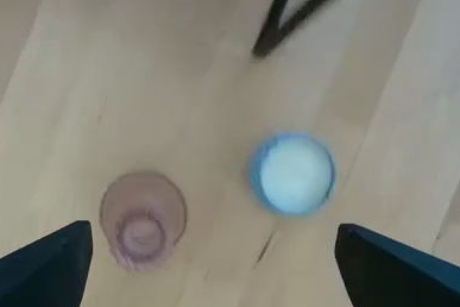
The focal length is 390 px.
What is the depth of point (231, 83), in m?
0.32
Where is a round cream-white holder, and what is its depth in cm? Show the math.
Pixel: (295, 174)
Edge pixels: (251, 173), (334, 173)
Apparent size = 334 - 251 = 83 px
Real size ~ 6.4 cm
Distance = focal length * real size / apparent size = 390 * 6.4 / 83 = 30.1 cm
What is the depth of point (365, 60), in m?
0.32
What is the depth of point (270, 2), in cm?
31.5
